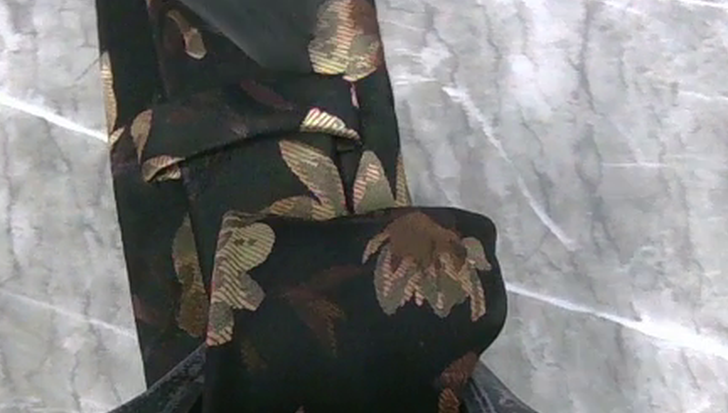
point (430, 110) further from lens than point (465, 326)
True or false?
Answer:
true
Depth reading at point (471, 309)? Spell it out.
Answer:
eleven centimetres
In this picture, how far from the camera is point (674, 354)? Spell it out.
Answer:
fifteen centimetres
Can you tell how far point (400, 139) is from the camera? Spell it out.
Answer:
seventeen centimetres
How far is point (555, 391) from me, looking through this camera? Spell it out.
Answer:
fifteen centimetres
Measure how far point (465, 326) and point (400, 139) are from each other. Spell it out.
Answer:
seven centimetres
